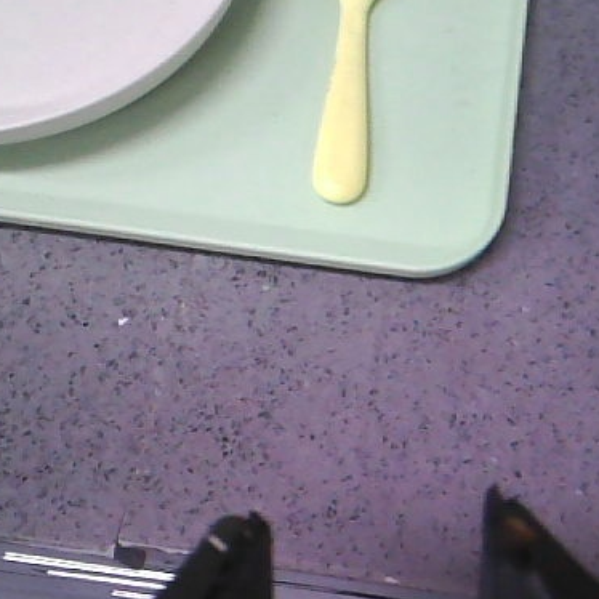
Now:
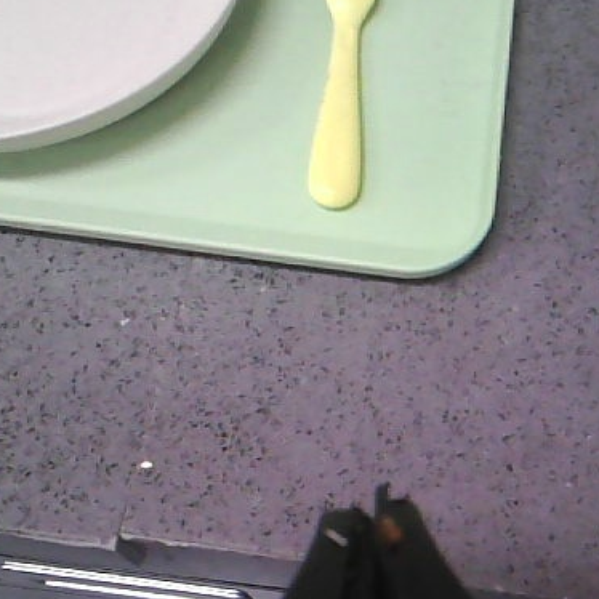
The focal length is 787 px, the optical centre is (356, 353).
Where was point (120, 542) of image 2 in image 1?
[119, 549]
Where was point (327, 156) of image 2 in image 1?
[332, 148]
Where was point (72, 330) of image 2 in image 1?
[70, 330]
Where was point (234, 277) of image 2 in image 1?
[236, 275]
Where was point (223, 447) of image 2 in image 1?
[224, 452]
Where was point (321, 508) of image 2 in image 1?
[324, 515]
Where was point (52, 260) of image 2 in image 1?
[48, 256]
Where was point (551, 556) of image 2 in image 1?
hidden
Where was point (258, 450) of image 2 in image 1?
[260, 456]
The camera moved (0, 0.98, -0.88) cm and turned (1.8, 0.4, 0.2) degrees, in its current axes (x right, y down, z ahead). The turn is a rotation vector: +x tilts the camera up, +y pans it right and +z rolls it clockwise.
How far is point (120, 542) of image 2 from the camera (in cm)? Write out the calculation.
Match in image 1: (119, 549)
Lens distortion: small
Corrected for the turn = (119, 549) rotated by (-1.8, -0.4, -0.2) degrees = (112, 577)
Parallax in y = 577 - 542 = 35 px
Pixels from centre = 577 - 353 = 224 px
Depth = (focal length * move down - pixels from centre * move ahead) / parallax = (787 * 0.98 - 224 * (-0.88)) / 35 = (771.26 - (-197.12)) / 35 = 968.38 / 35 = 27.7 cm
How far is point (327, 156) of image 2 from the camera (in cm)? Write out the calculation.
Match in image 1: (332, 148)
Lens distortion: small
Corrected for the turn = (332, 148) rotated by (-1.8, -0.4, -0.2) degrees = (326, 174)
Parallax in y = 174 - 156 = 18 px
Pixels from centre = 174 - 353 = -179 px
Depth = (focal length * move down - pixels from centre * move ahead) / parallax = (787 * 0.98 - (-179) * (-0.88)) / 18 = (771.26 - 157.52) / 18 = 613.74 / 18 = 34.1 cm
